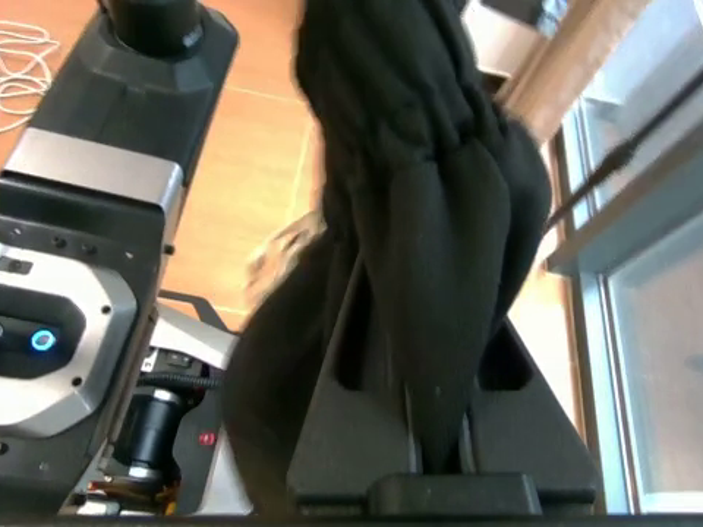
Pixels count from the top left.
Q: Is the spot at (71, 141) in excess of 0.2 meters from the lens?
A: yes
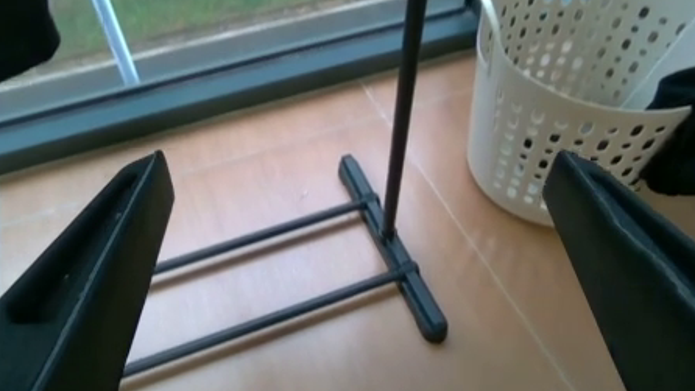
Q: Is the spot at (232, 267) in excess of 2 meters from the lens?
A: no
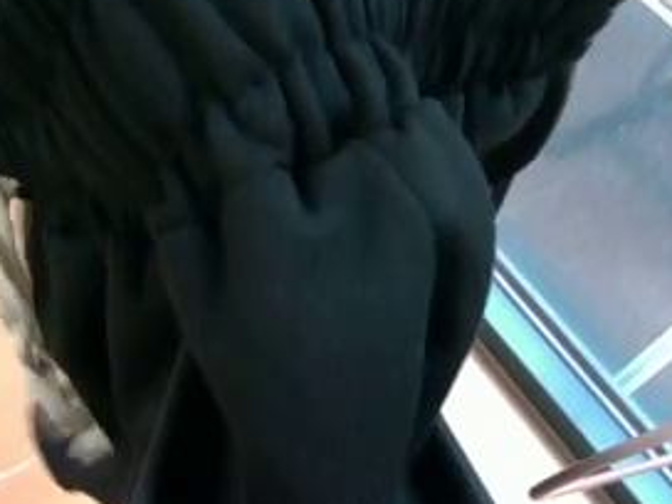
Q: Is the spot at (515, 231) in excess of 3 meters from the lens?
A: no
